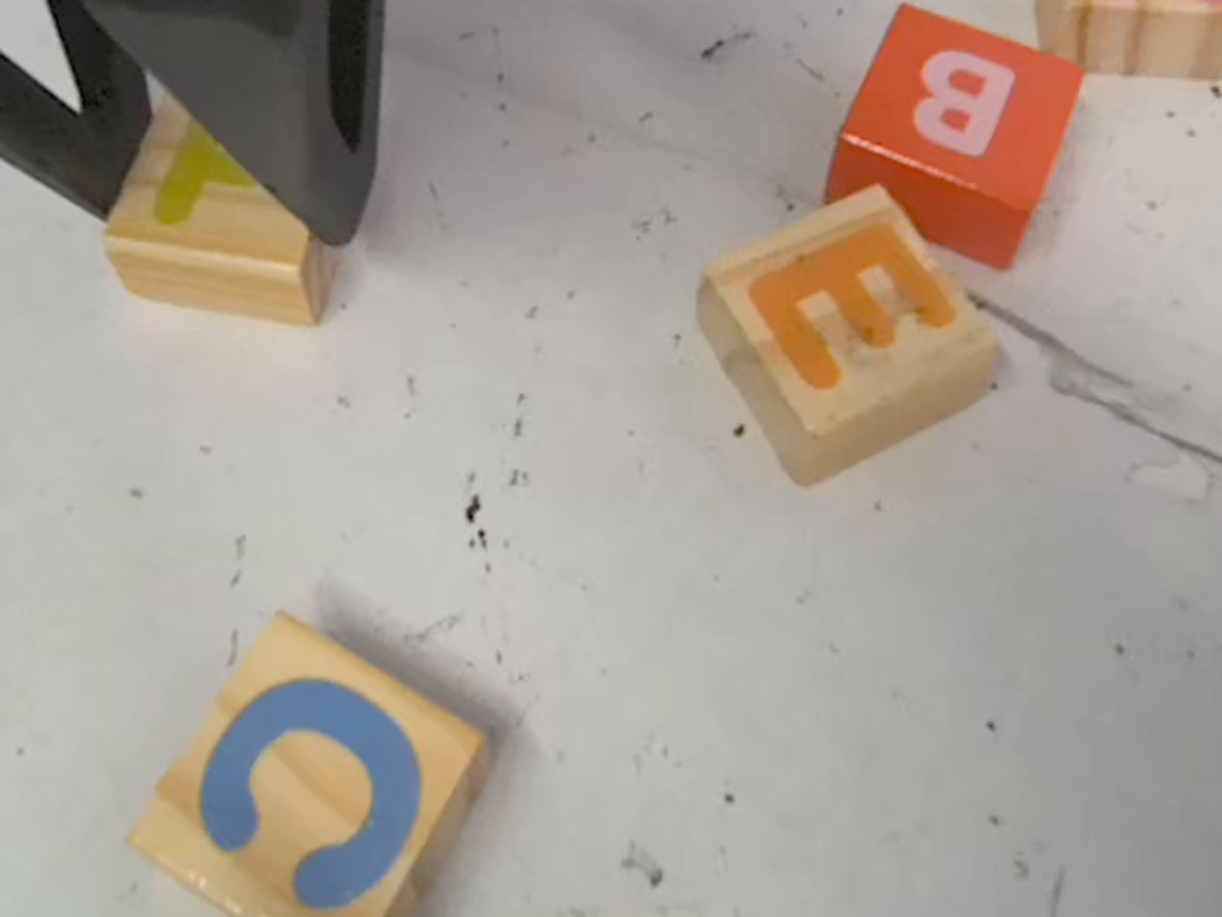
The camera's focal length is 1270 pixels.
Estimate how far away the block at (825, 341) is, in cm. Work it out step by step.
Physical size ≈ 3.2 cm
Edge pixels: (738, 389), (947, 277)
Size in pixels = √((947 − 738)² + (389 − 277)²) = 237 px
Distance = focal length × physical size ÷ size in pixels = 1270 × 3.2 ÷ 237 = 17.1 cm
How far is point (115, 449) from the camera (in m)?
0.18
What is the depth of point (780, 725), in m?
0.16
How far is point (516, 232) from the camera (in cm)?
19.7
